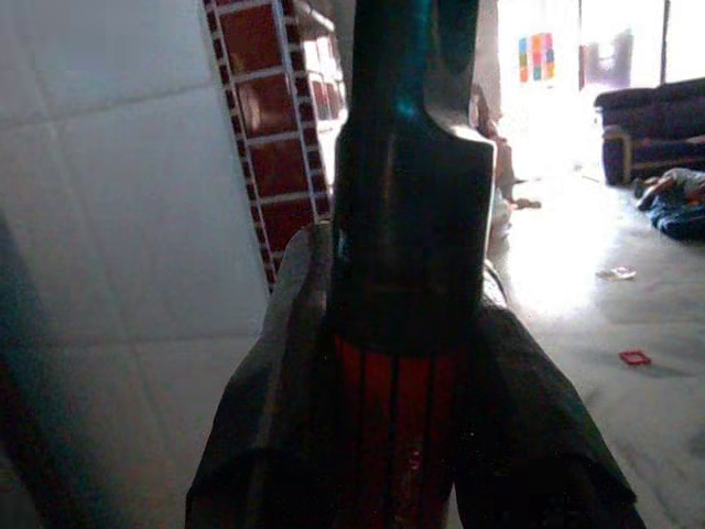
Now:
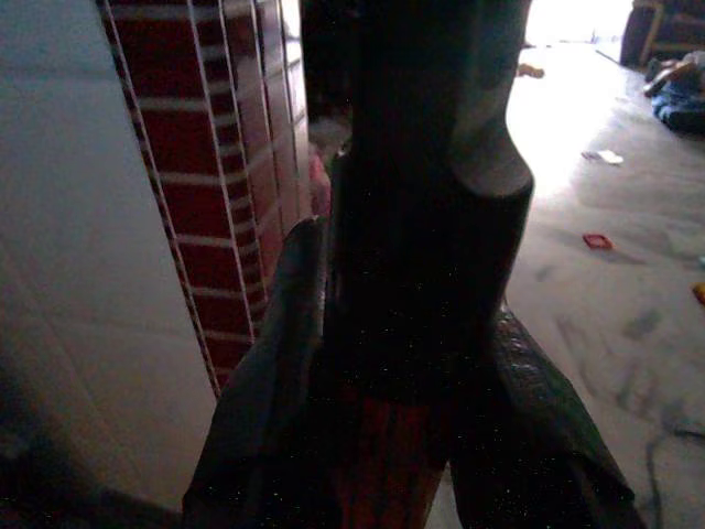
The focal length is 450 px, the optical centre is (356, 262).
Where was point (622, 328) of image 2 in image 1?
[686, 446]
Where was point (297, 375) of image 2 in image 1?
on the gripper
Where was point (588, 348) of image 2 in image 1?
[659, 472]
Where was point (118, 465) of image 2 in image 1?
out of view
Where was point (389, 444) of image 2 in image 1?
on the gripper
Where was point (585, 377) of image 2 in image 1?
[666, 505]
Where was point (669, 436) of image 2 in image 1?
out of view
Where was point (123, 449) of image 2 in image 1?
out of view
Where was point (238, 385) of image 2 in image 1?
on the gripper
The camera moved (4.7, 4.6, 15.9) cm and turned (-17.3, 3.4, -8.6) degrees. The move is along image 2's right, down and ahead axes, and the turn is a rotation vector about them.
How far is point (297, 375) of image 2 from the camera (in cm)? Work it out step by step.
In image 1: it moves with the camera, so can't triangulate
Depth ≈ 5.9 cm
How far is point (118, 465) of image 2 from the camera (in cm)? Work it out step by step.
In image 1: out of view, so can't triangulate
Depth ≈ 60.8 cm
